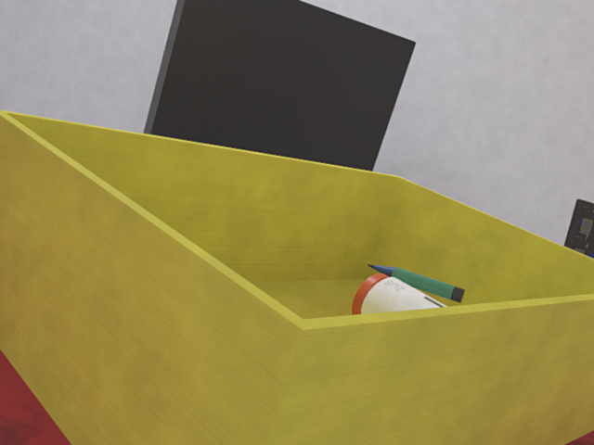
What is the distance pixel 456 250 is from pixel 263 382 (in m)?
0.641

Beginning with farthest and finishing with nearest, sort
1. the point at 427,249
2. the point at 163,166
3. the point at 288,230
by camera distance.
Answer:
the point at 427,249, the point at 288,230, the point at 163,166

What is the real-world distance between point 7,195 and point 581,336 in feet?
1.648

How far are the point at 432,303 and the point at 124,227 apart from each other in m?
0.436

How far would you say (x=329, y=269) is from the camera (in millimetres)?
958

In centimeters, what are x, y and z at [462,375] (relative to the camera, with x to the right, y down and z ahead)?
(11.1, 10.2, 44.4)

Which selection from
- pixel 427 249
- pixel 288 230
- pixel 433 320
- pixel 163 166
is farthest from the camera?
pixel 427 249

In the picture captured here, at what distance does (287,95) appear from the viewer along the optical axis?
89.43 inches

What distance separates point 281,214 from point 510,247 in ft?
0.987

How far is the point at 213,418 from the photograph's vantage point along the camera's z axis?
34.5 centimetres

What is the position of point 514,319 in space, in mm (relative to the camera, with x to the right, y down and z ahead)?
(154, 69, 468)

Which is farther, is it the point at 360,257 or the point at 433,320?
the point at 360,257

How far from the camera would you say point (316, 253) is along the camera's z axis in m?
0.924

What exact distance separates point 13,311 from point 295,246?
17.02 inches

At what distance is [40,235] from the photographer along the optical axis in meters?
0.491

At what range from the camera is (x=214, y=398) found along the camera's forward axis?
0.345m

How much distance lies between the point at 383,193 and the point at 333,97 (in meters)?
1.406

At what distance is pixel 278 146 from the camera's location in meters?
2.321

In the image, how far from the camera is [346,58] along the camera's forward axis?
2.296 meters

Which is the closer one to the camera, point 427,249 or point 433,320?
point 433,320

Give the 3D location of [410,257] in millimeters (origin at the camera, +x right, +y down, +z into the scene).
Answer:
(166, 51, 966)

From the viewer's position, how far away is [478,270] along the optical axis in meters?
0.891
